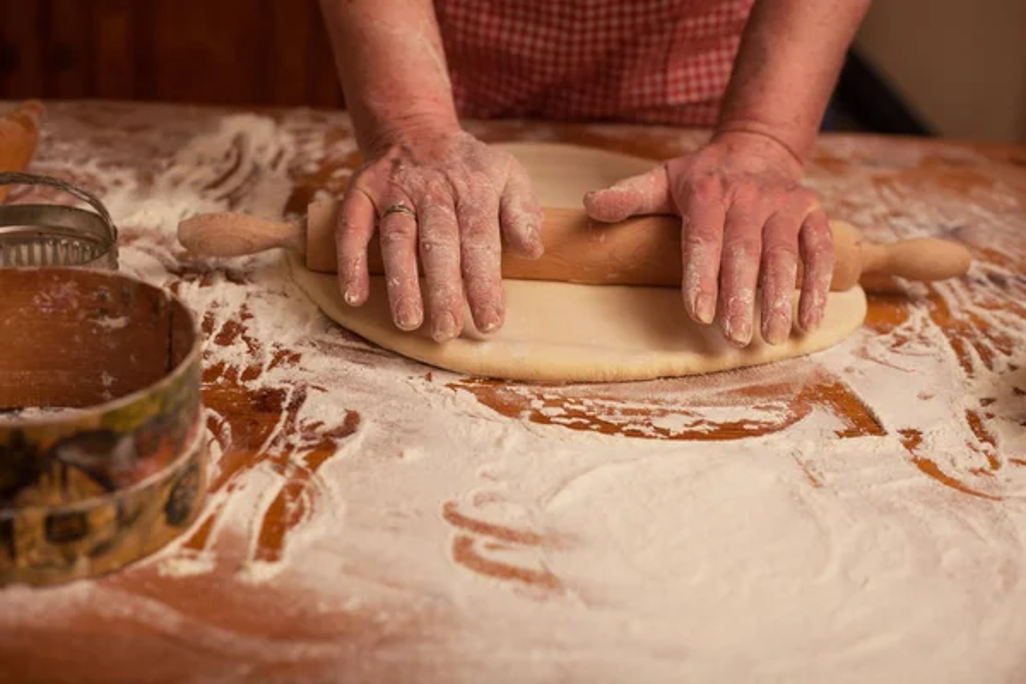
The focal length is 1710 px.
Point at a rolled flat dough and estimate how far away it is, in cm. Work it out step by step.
Position in the image: (577, 308)
Opposite edges: (300, 283), (859, 324)
Apparent size = sqrt((859 - 300)^2 + (324 - 283)^2) = 561 px
Actual size: about 29.5 cm
Depth = focal length * actual size / apparent size = 1710 * 29.5 / 561 = 89.9 cm
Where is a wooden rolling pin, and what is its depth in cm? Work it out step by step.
Position in the image: (568, 248)
Opposite edges: (178, 235), (965, 262)
Apparent size = sqrt((965 - 178)^2 + (262 - 235)^2) = 787 px
Actual size: about 42.8 cm
Depth = focal length * actual size / apparent size = 1710 * 42.8 / 787 = 93.0 cm
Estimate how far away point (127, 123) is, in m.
1.159
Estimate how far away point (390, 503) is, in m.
0.772
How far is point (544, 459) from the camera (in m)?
0.805
